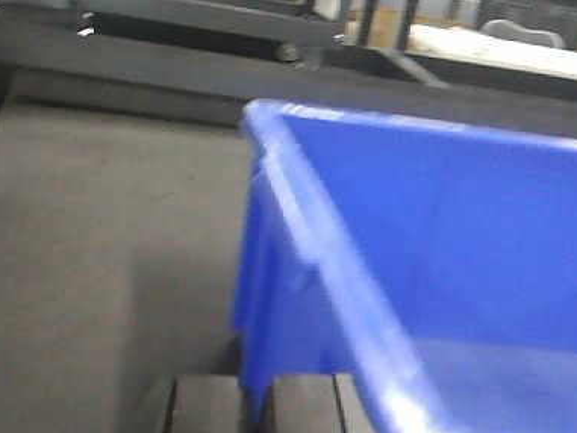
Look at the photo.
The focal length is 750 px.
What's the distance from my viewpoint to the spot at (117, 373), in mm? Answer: Estimated at 474 millimetres.
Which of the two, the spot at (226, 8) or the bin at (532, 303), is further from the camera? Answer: The spot at (226, 8), by depth.
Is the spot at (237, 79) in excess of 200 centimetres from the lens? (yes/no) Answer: No.
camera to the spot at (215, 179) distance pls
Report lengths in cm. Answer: It's 82.6 centimetres away.
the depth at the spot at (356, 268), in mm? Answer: The depth is 289 millimetres.
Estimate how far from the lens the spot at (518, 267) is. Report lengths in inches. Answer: It's about 22.4 inches away.
